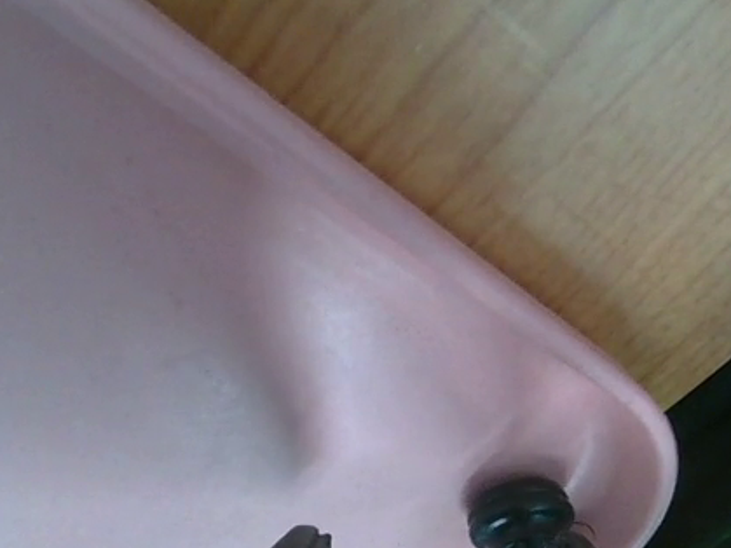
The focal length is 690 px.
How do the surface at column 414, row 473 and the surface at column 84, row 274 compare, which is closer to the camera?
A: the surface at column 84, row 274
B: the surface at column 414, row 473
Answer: A
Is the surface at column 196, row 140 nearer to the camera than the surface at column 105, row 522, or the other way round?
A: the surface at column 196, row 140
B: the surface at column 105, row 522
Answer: A
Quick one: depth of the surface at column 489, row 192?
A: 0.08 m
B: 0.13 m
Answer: A
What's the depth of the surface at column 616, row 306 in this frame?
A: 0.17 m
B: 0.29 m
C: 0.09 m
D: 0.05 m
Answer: C
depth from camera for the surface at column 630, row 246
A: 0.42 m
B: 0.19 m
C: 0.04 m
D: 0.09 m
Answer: D
